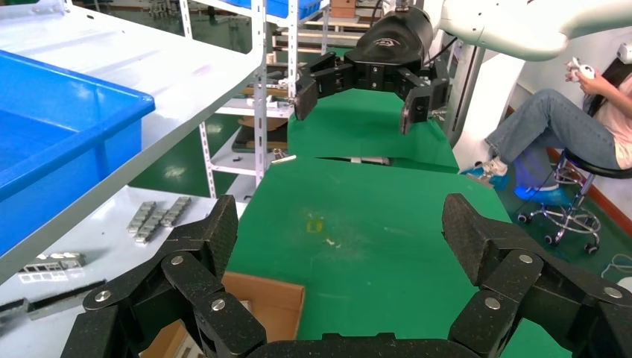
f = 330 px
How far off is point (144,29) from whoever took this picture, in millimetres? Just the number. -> 710
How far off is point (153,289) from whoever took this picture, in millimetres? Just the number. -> 101
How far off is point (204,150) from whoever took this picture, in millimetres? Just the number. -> 1708
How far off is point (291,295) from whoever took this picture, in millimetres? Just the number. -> 500
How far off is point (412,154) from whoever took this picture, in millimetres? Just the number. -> 1401
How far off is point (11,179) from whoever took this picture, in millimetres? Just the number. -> 218
